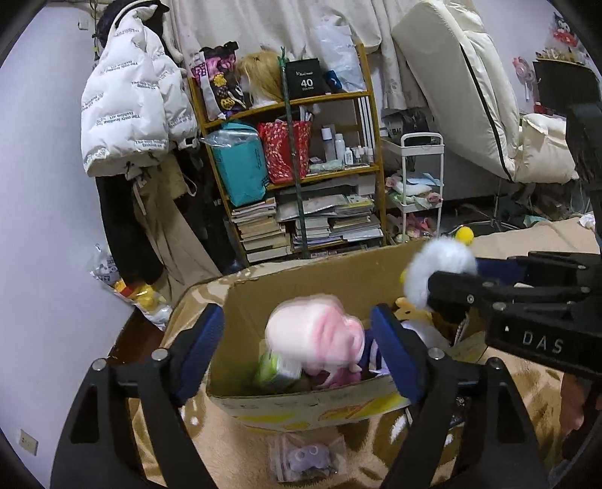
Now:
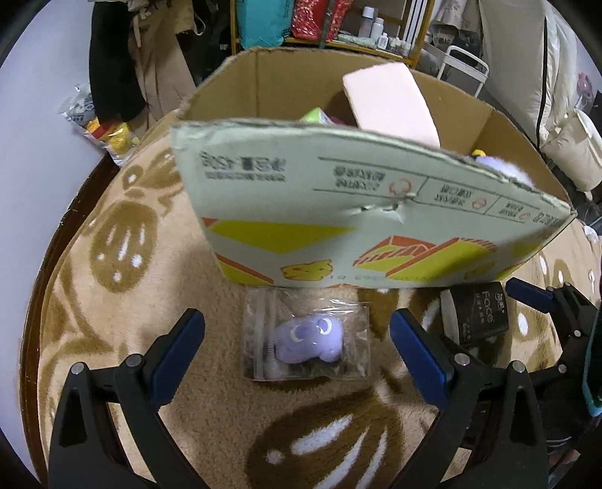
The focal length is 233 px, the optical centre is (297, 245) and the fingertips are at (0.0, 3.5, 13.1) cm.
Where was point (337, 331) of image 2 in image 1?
[322, 452]
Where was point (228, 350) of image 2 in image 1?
[262, 468]
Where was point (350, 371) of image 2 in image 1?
[337, 471]
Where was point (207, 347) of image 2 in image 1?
[248, 468]
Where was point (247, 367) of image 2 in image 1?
[274, 475]
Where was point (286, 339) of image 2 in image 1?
[293, 459]
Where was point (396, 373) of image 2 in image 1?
[372, 468]
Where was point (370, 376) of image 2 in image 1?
[351, 473]
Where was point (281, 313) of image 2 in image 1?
[288, 446]
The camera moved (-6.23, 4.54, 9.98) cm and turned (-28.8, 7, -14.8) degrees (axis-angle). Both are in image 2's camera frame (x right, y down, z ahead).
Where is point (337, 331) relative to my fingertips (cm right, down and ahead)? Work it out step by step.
Match in image 1: (322, 452)
Lens distortion: too large to triangulate
Depth by eye ≈ 12.6 cm
Right of the camera ≈ 2.3 cm
Down from the camera ≈ 4.9 cm
Offset = (right, down, depth) - fingertips = (2.3, 4.9, 12.6) - (0.0, 3.5, 13.1) = (2.3, 1.4, -0.5) cm
If I closed now, would that point be between the fingertips? maybe
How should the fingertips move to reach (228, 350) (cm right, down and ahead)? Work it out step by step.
Match in image 1: (262, 468)
Lens distortion: too large to triangulate
Depth by eye ≈ 12.9 cm
Right of the camera ≈ -4.3 cm
Down from the camera ≈ 6.5 cm
Offset = (right, down, depth) - fingertips = (-4.3, 6.5, 12.9) - (0.0, 3.5, 13.1) = (-4.3, 3.0, -0.2) cm
If I closed now, would that point be between the fingertips? no
